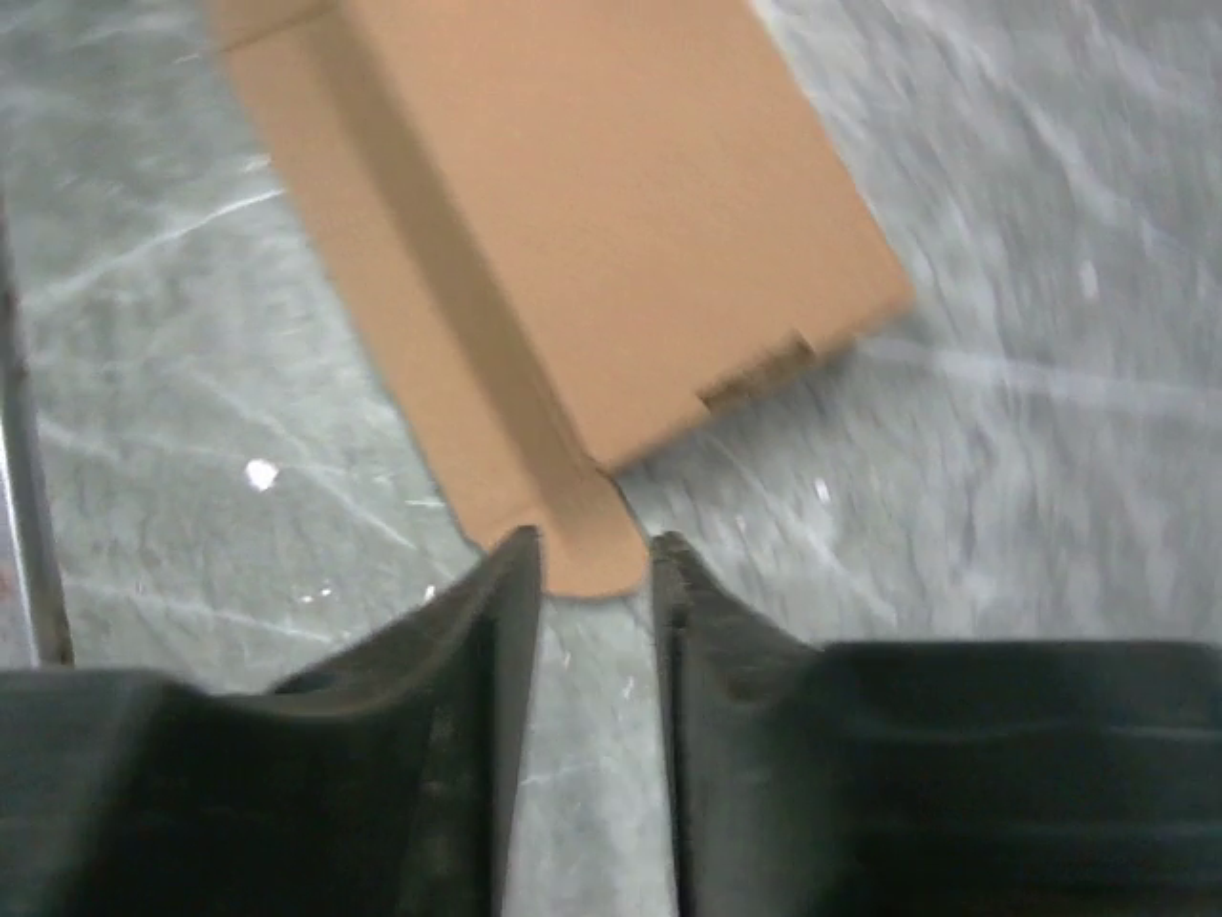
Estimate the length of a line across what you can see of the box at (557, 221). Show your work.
Actual size ≈ 15.0 cm
Edges: (358, 327), (799, 93)
Size in the image = √((799 − 358)² + (327 − 93)²) = 499 px
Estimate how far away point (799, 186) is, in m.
0.19
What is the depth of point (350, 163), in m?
0.24
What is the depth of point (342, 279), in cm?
24.4
